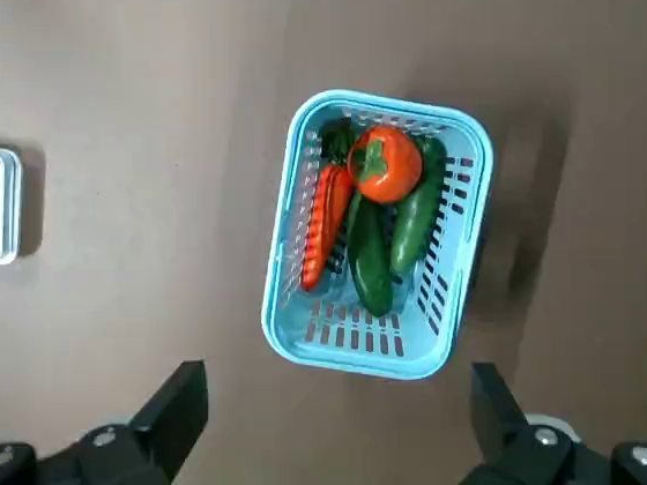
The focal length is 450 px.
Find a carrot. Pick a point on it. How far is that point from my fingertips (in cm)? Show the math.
Where the fingertips would meet: at (341, 366), depth ≈ 15.6 cm
Carrot: at (335, 185), depth ≈ 54.1 cm
Forward = object depth - fingertip depth = 54.1 - 15.6 = 38.5 cm
Right of the fingertips ≈ -2.9 cm
Down from the fingertips ≈ -8.4 cm
Total distance = √(forward² + right² + down²) = √(38.5² + (-2.9)² + (-8.4)²) = 39.5 cm
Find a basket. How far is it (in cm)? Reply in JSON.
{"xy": [320, 328], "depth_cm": 51.1}
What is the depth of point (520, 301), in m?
0.61
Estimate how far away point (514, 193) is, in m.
0.59
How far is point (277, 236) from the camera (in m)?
0.44
